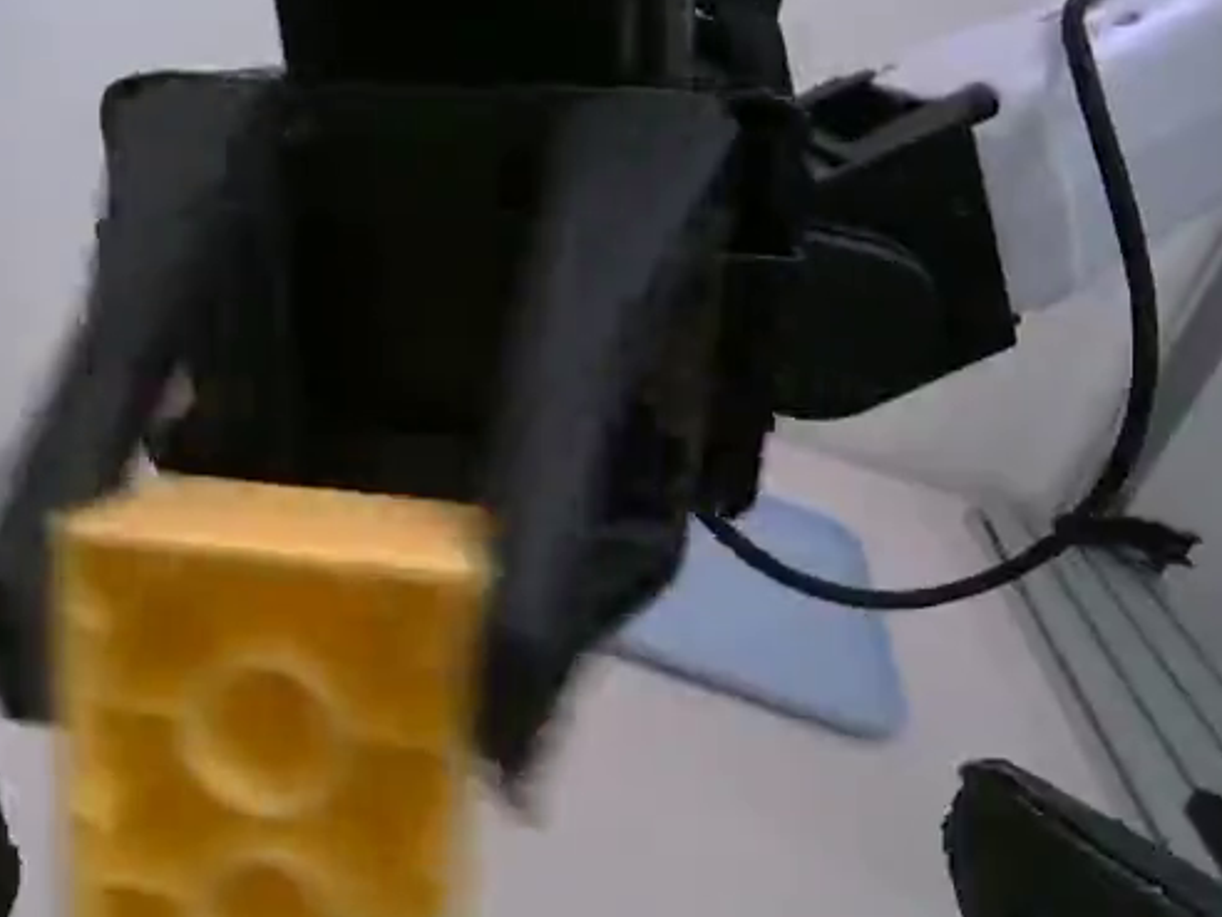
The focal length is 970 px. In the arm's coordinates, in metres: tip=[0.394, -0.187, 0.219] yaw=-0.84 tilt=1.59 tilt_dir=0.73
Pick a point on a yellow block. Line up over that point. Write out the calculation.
Yellow block: at (267, 642)
Going straight down, the gripper lands at: (483, 818)
Offset right in the picture: about -0.021 m
Offset up in the picture: about -0.013 m (as if seen from straight overhead; perspective puts the point's pixel above the landing spot)
Picture right, in the arm's axes = (cos(yaw), sin(yaw)) = (cos(-0.84), sin(-0.84)) = (0.667, -0.745)
Picture up, in the arm's axes = (-sin(yaw), cos(yaw)) = (0.745, 0.667)
Move = offset right * picture right + offset up * picture up = -0.021 * (0.667, -0.745) + (-0.013) * (0.745, 0.667) = (-0.024, 0.007) m
Target = tip + move = (0.394, -0.187) + (-0.024, 0.007) = (0.370, -0.180) m
Distance to move = sqrt((-0.024)^2 + 0.007^2) = 0.025 m
Lined up already (within 0.02 m)? 0.025 >= 0.02, so no
